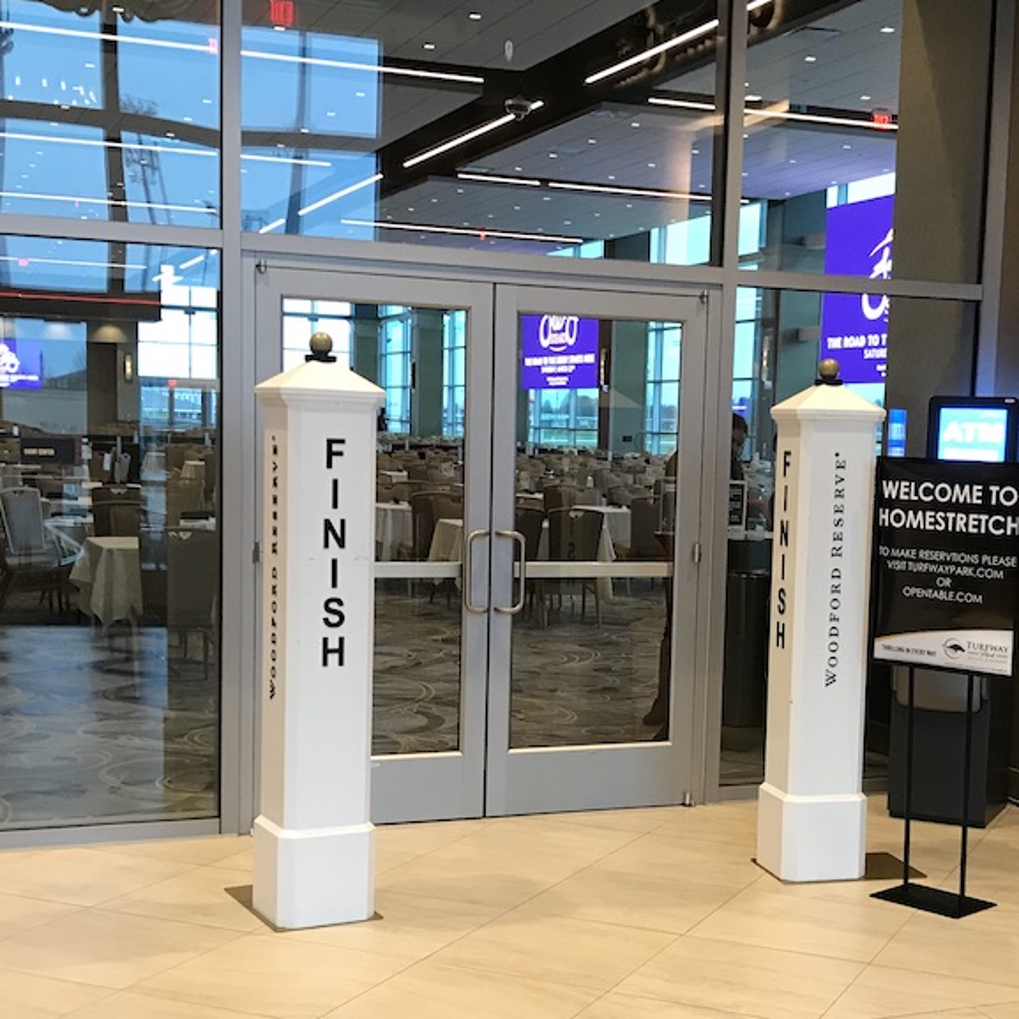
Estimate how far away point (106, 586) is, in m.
5.512
